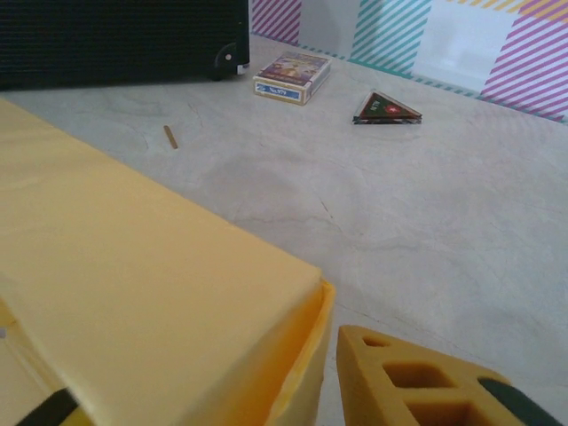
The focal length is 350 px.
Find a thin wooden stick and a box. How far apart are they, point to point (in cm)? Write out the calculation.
Thin wooden stick: pixel (166, 129), depth: about 32.2 cm
Box: pixel (295, 75), depth: about 36.9 cm
Offset across the image: about 13.9 cm
Depth offset = 36.9 - 32.2 = 4.7 cm
Straight-line distance = sqrt(offset across the image^2 + depth offset^2) = sqrt(13.9^2 + 4.7^2) = 14.7 cm
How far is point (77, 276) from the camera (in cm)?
8.4
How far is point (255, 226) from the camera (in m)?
0.240
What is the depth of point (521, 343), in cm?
18.5
